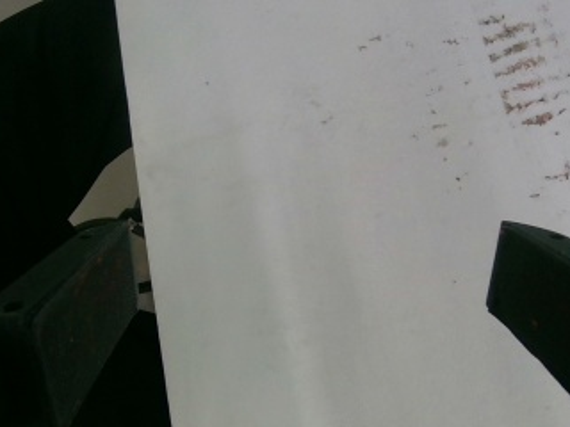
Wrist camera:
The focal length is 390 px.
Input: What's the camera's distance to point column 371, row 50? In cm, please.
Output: 23.8cm.
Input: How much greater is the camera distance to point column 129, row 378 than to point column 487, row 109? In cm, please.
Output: 9.3cm.
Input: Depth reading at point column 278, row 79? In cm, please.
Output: 24.1cm.
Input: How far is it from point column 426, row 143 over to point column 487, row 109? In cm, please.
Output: 4.0cm.
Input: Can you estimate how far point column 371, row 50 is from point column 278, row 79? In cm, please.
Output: 5.9cm.
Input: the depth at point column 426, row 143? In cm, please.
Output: 22.6cm.
